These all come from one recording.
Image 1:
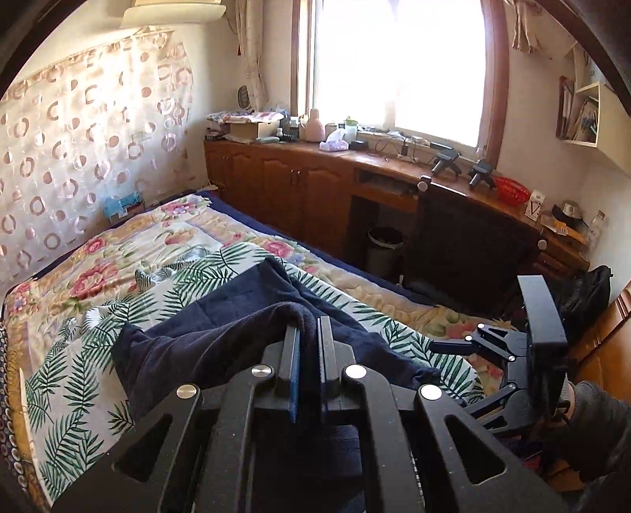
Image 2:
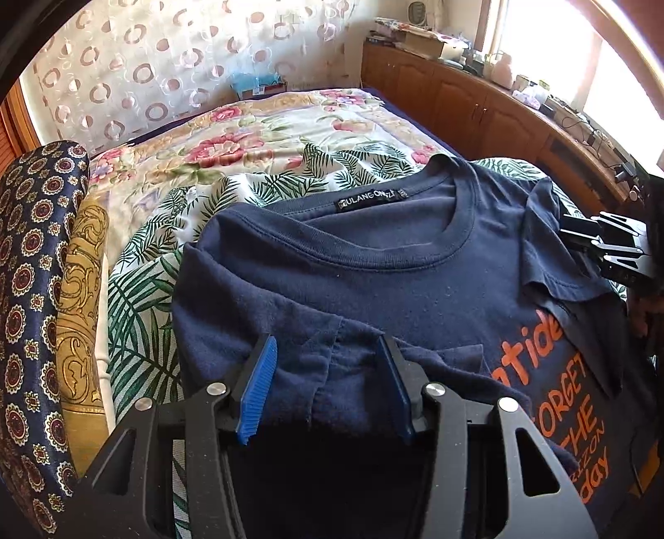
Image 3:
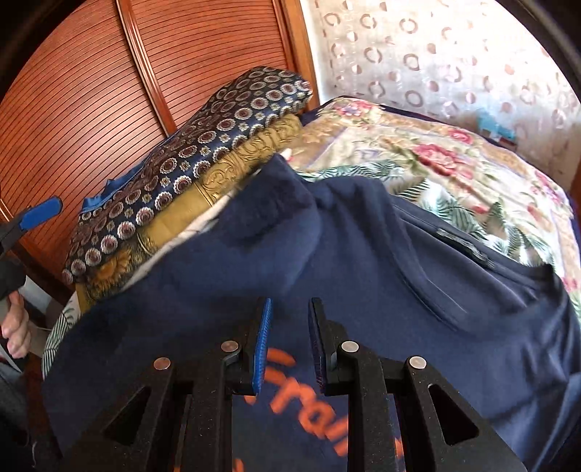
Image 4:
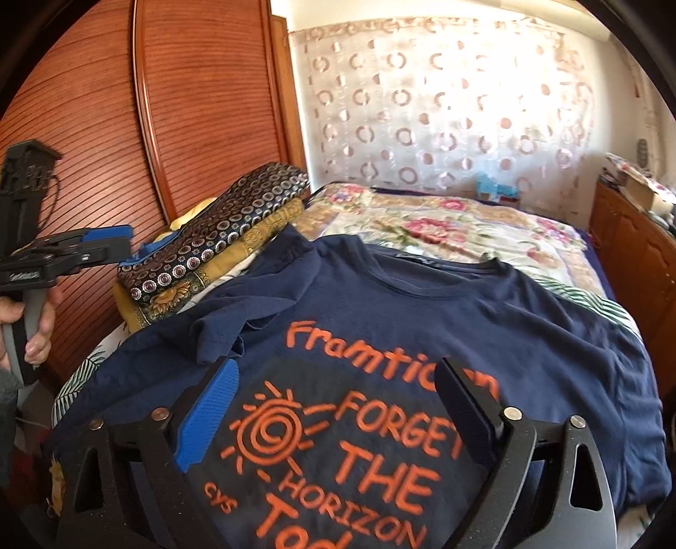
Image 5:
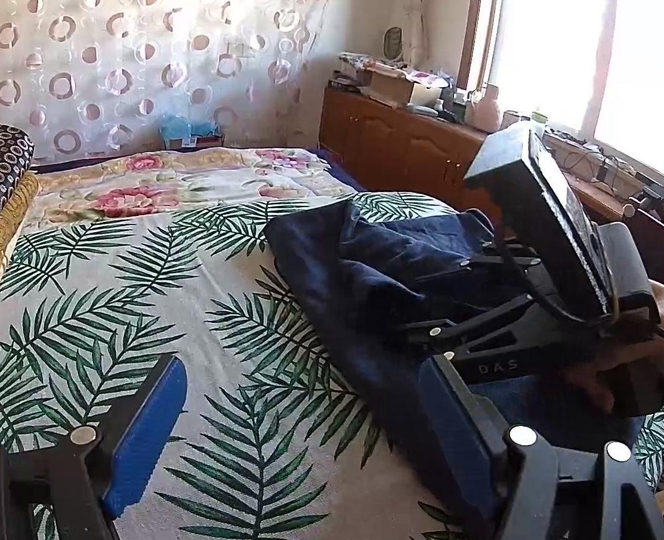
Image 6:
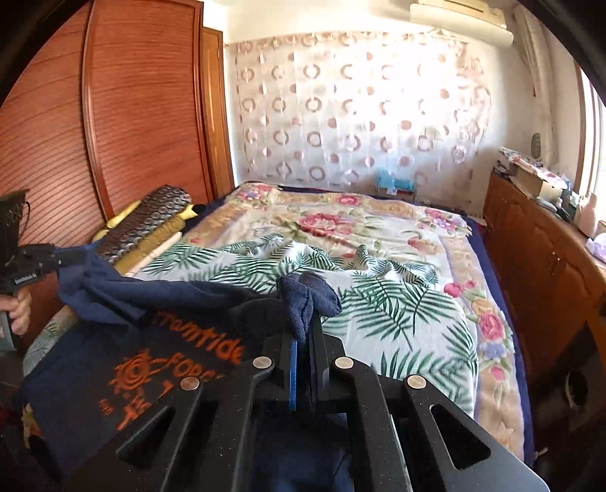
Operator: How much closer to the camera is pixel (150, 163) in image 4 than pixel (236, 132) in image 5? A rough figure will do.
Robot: 1.3 m
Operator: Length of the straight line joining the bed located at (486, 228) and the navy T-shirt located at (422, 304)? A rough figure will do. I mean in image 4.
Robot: Approximately 0.9 m
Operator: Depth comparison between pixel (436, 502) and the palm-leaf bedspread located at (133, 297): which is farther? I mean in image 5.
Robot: The palm-leaf bedspread located at (133, 297)
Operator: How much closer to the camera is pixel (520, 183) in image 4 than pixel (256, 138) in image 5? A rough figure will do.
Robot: 0.6 m
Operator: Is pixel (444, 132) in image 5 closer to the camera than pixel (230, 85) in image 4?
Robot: No
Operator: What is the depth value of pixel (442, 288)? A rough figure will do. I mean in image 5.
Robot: Approximately 0.2 m
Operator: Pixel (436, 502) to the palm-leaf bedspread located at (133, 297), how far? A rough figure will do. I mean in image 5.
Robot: Approximately 0.2 m
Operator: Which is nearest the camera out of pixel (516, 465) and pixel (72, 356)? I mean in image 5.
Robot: Pixel (516, 465)
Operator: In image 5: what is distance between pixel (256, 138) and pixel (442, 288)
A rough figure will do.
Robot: Approximately 2.0 m
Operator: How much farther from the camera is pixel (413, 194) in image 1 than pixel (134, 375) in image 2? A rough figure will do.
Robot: 0.9 m
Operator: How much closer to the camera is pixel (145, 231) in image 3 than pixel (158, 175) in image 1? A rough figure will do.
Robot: 1.4 m
